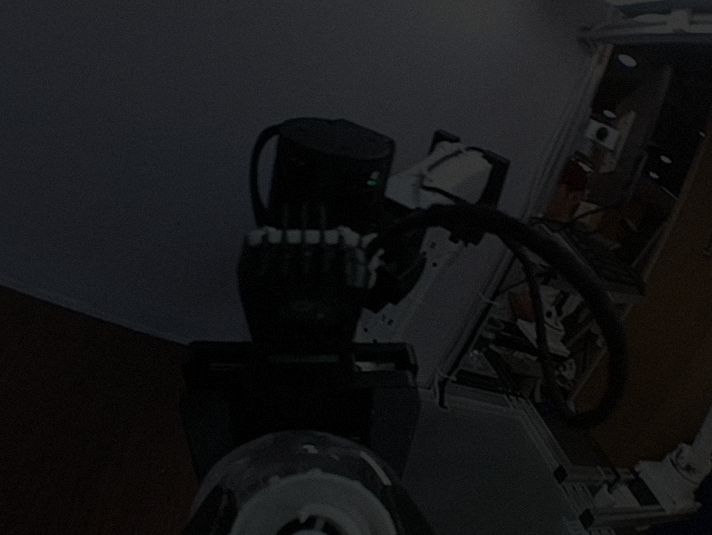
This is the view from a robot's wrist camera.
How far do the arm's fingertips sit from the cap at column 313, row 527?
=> About 2.7 cm from the cap at column 313, row 527.
